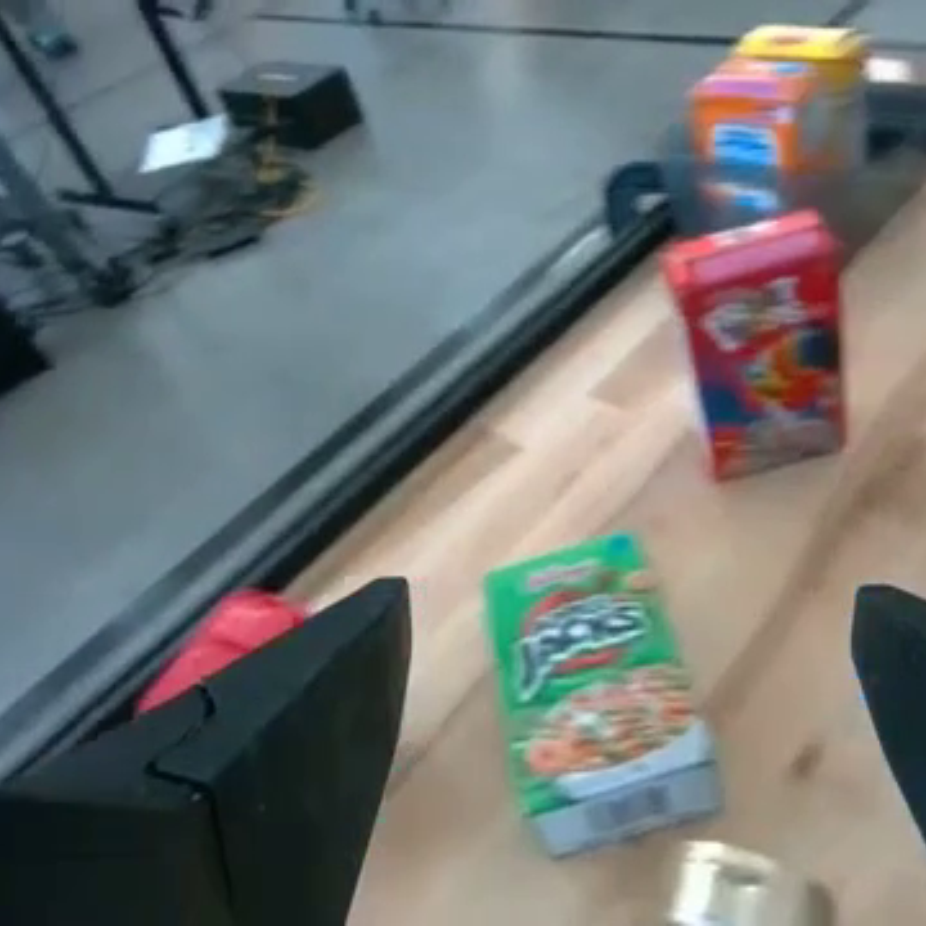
Relative to the photo, should the green carton at pixel (x=592, y=675) be pushed down or up so it arrives at the red carton at pixel (x=762, y=345)?
[A] down
[B] up
-> B
As the picture shows it, must the red carton at pixel (x=762, y=345) be moved right or left so that it lines up with the unmoving gripper?
[A] left
[B] right
-> A
Choose right or left: which side of the red carton at pixel (x=762, y=345) is the green carton at pixel (x=592, y=675) on in the image?
[A] right
[B] left
-> B
Moving forward 70 centimetres, would the gripper's fingertips stop short of the red carton at pixel (x=762, y=345)?
[A] No
[B] Yes
-> A
